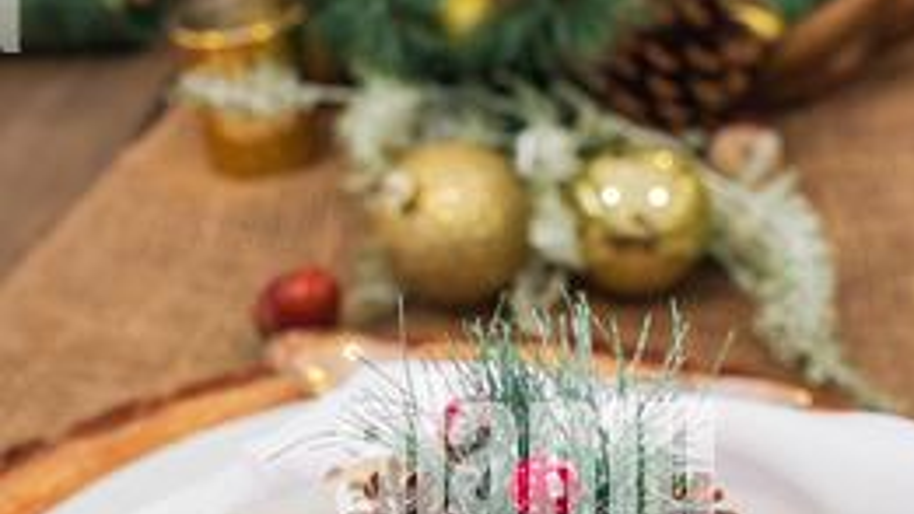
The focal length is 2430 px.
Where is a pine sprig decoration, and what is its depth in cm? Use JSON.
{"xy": [548, 512], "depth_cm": 46.5}
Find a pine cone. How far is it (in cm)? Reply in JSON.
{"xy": [688, 50], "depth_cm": 86.4}
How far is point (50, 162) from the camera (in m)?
0.951
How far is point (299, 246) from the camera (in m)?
0.869
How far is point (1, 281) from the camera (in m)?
0.846
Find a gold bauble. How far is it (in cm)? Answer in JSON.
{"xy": [453, 222], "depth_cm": 77.4}
